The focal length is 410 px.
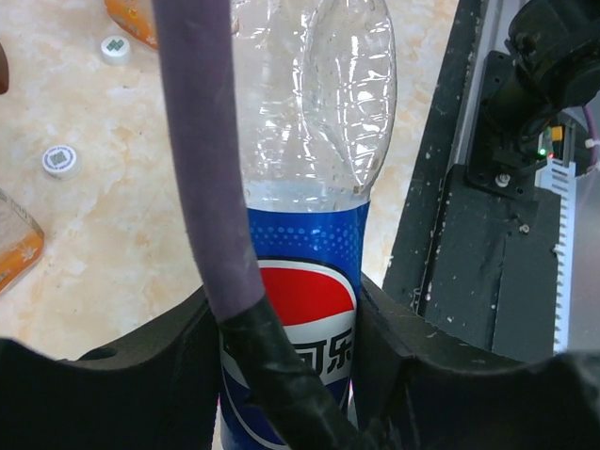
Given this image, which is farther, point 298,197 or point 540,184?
point 540,184

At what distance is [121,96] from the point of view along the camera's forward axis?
399mm

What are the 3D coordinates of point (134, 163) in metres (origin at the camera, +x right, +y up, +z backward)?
(-0.154, 0.057, -0.372)

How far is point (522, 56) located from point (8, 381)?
0.419m

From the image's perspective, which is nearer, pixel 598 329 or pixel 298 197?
pixel 298 197

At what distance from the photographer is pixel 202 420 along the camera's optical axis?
96mm

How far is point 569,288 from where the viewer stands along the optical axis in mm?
380

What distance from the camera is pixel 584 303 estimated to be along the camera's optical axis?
37.7cm

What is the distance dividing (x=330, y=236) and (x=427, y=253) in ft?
0.997

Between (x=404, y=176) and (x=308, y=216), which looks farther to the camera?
(x=404, y=176)

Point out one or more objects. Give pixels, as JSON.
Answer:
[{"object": "bottle", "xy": [310, 140]}]

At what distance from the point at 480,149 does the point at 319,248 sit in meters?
0.379

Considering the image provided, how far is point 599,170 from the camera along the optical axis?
446mm

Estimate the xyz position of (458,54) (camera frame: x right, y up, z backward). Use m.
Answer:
(0.194, 0.210, -0.504)

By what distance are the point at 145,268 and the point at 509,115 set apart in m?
0.378

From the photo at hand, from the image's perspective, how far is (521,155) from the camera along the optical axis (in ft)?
1.387

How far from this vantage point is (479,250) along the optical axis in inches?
15.14

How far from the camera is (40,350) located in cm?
29.7
